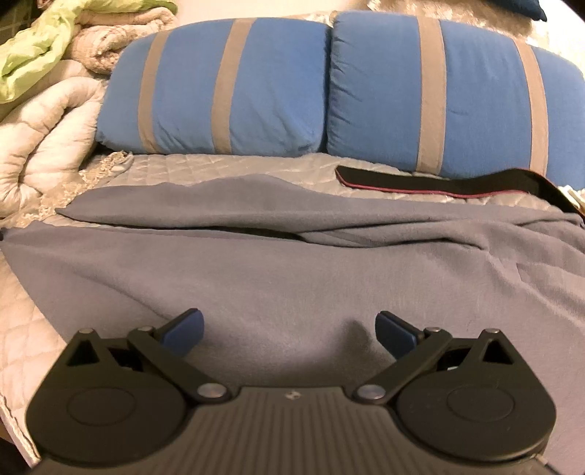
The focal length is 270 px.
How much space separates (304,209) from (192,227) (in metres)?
0.11

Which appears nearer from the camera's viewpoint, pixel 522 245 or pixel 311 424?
pixel 311 424

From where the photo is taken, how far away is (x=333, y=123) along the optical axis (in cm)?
44.7

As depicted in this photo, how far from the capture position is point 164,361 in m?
0.07

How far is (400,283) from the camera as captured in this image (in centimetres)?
18.5

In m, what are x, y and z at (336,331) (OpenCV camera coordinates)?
(0.028, 0.052, 0.158)

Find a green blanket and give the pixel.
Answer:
[55,40]

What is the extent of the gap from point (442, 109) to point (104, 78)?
846 millimetres

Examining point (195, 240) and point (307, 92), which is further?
point (307, 92)

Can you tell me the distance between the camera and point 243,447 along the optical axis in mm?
38

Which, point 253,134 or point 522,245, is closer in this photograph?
point 522,245

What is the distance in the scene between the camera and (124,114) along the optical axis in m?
0.51

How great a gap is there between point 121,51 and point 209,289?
82.8cm

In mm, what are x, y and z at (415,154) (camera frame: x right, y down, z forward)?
(211, -154, 404)

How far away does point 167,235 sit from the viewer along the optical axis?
0.26 metres

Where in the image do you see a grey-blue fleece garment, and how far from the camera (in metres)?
(293, 278), 0.201 metres

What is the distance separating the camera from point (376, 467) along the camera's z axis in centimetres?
3.3

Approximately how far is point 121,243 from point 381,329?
0.853 feet

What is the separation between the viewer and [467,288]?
0.564 ft
